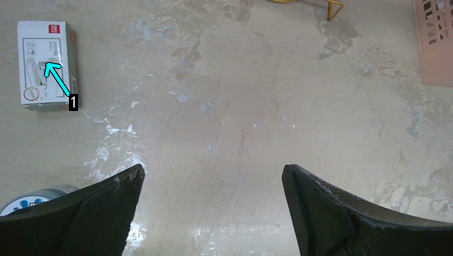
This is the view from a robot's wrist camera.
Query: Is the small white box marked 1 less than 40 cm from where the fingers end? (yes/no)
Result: yes
